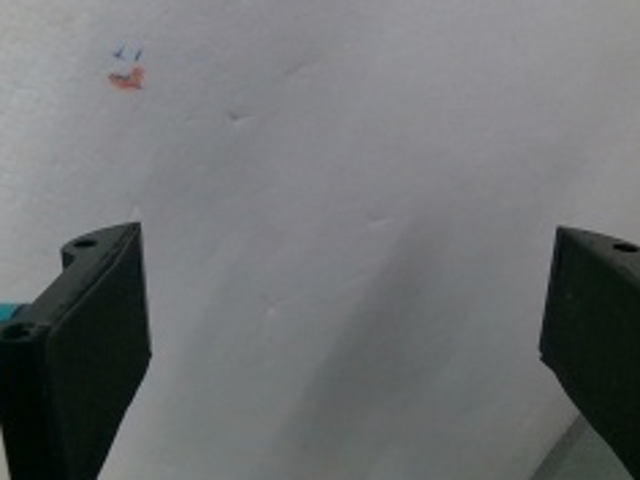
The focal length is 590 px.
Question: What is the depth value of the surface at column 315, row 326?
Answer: Approximately 138 mm.

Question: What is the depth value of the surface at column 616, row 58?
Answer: Approximately 121 mm.

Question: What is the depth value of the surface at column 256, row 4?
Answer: Approximately 124 mm.

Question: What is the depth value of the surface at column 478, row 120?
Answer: Approximately 126 mm.

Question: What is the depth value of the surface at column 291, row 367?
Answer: Approximately 141 mm.

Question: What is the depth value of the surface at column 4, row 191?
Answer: Approximately 137 mm.

